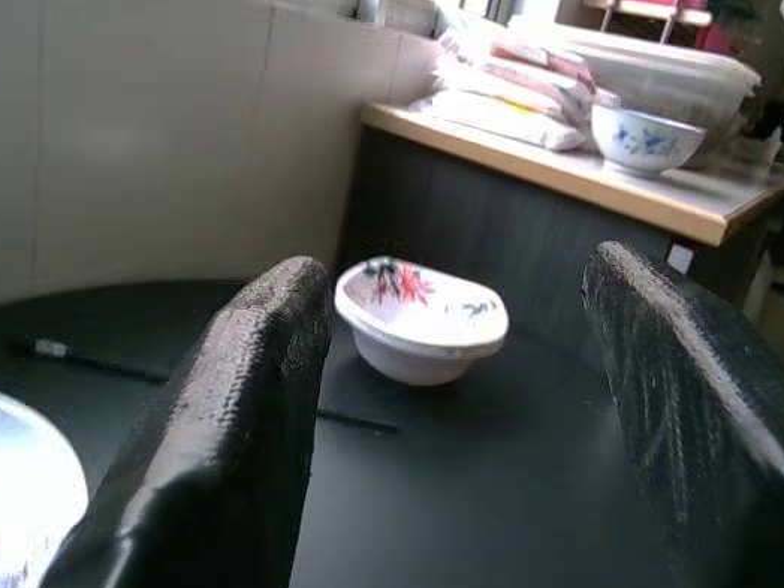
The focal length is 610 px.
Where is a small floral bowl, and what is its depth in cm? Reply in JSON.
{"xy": [642, 144], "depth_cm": 60.7}
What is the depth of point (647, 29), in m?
1.07
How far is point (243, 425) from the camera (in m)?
0.06
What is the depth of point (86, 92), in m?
0.46
